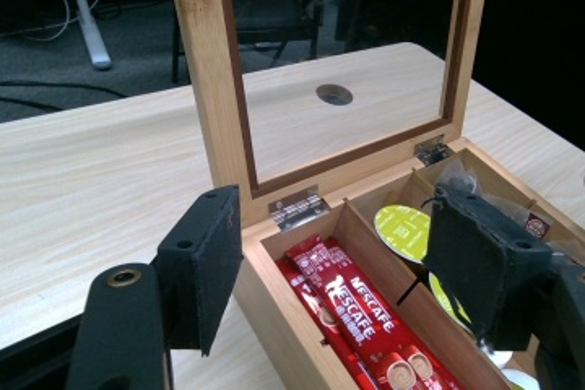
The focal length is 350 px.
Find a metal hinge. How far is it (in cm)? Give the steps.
Position in the image: (301, 207)
Opposite edges: (292, 196), (304, 223)
Size in pixels = sqrt((304 - 292)^2 + (223 - 196)^2) = 30 px
Actual size: about 1.9 cm
Distance = focal length * actual size / size in pixels = 350 * 1.9 / 30 = 22.2 cm
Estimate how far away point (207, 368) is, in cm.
22.5
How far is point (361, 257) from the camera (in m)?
0.243
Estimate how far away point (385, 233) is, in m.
0.226
